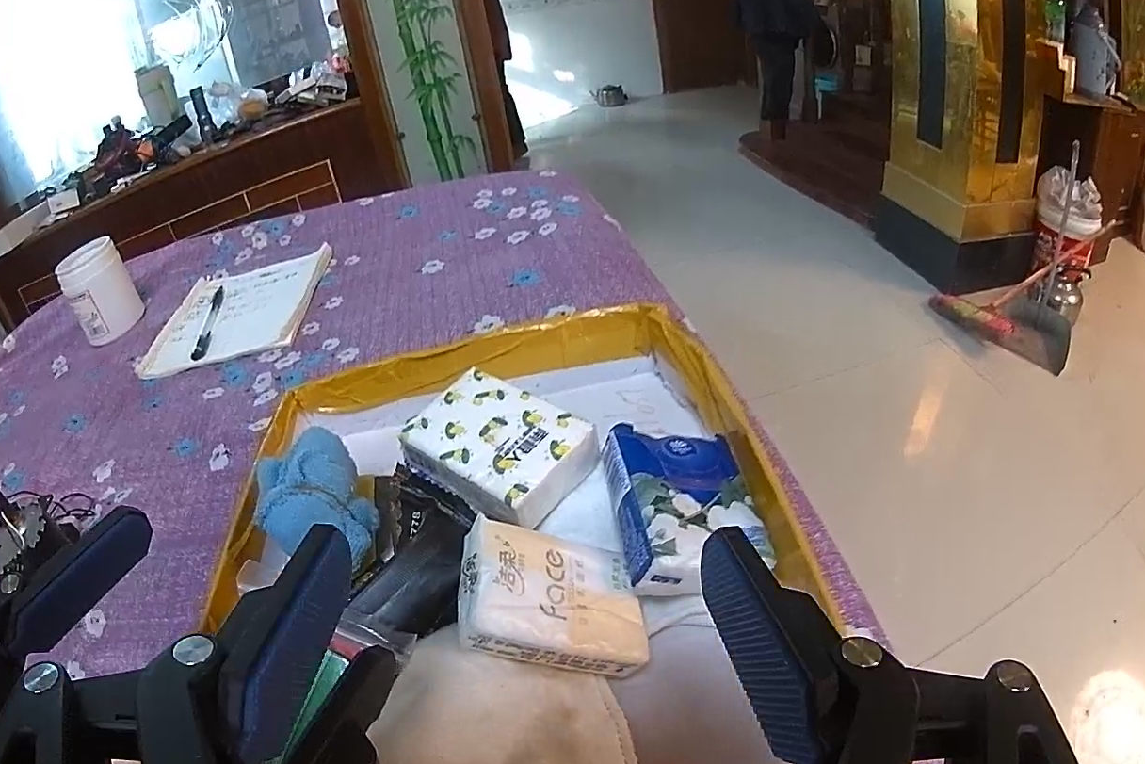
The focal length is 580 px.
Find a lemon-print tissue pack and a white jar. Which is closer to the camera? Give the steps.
Lemon-print tissue pack: pixel (498, 443), depth ≈ 23.9 cm
White jar: pixel (98, 291), depth ≈ 52.1 cm
Comparison: 23.9 < 52.1
Closer to the camera: lemon-print tissue pack
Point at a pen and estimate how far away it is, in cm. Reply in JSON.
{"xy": [207, 329], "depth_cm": 50.7}
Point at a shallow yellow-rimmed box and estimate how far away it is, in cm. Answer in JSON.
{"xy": [475, 348], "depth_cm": 32.5}
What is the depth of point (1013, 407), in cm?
114.4
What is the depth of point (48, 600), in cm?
10.1
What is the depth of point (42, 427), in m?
0.432
